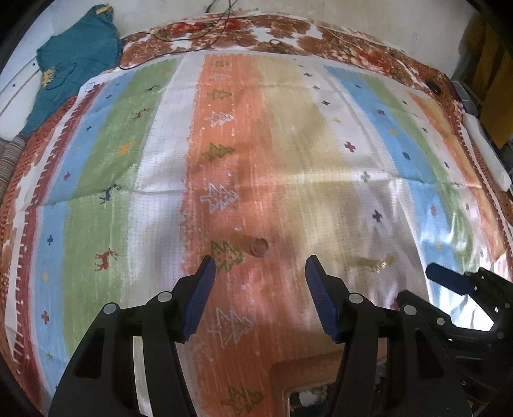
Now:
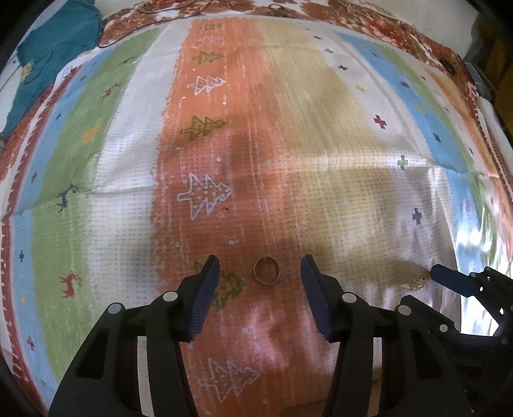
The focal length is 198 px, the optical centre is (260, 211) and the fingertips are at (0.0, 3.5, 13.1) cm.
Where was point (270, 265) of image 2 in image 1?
[262, 244]
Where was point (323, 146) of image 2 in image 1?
[301, 166]
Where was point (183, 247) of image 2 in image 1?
[203, 231]
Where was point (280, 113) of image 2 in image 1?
[272, 143]
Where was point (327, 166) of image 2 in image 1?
[304, 180]
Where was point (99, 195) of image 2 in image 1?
[141, 193]
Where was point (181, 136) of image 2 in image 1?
[203, 157]
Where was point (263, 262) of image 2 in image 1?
[258, 242]
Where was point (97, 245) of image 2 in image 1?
[136, 228]
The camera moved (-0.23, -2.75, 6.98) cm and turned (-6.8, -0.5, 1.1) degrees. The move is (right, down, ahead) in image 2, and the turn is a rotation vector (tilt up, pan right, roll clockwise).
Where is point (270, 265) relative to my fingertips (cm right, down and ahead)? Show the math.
In image 1: (262, 244)
Lens distortion: small
Corrected for the turn = (262, 244) rotated by (6.8, 0.5, -1.1) degrees = (264, 220)
Parallax in y = 220 - 265 = -45 px
Pixels from centre = 220 - 211 = 9 px
Depth = (focal length · move down - pixels from centre · move ahead) / parallax = (198 · (-2.75) - 9 · 6.98) / (-45) = (-544.5 - 62.82) / (-45) = -607.32 / (-45) = 13.5 cm
Right of the camera ≈ 0.8 cm
Down from the camera ≈ 3.8 cm
Offset = (right, down, depth) - fingertips = (0.8, 3.8, 13.5) - (0.0, 3.5, 13.1) = (0.8, 0.3, 0.4) cm
Between the fingers? yes
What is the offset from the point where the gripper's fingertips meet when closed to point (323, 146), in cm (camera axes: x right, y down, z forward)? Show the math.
In image 1: (301, 166)
Lens distortion: too large to triangulate
Estimated depth ≈ 15.9 cm
Right of the camera ≈ 5.5 cm
Down from the camera ≈ -5.7 cm
Offset = (right, down, depth) - fingertips = (5.5, -5.7, 15.9) - (0.0, 3.5, 13.1) = (5.5, -9.2, 2.8) cm
Between the fingers? no
